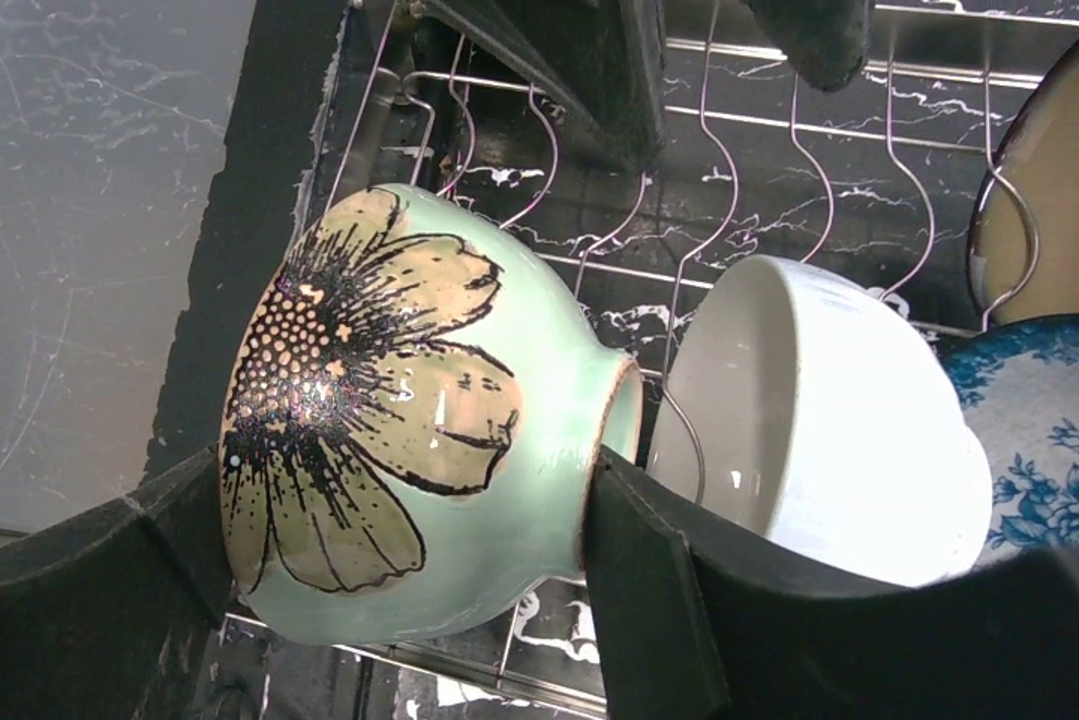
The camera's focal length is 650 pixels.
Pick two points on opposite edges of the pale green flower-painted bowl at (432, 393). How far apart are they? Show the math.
Physical size ≈ 9.0 cm
Edge pixels: (323, 643), (513, 238)
Apparent size = sqrt((513 - 323)^2 + (643 - 238)^2) = 447 px
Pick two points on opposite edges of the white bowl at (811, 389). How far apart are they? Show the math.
Physical size ≈ 10.1 cm
Edge pixels: (680, 345), (988, 500)
Apparent size = sqrt((988 - 680)^2 + (500 - 345)^2) = 345 px
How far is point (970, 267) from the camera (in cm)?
26.3
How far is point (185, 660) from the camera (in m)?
0.09
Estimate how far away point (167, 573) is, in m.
0.09
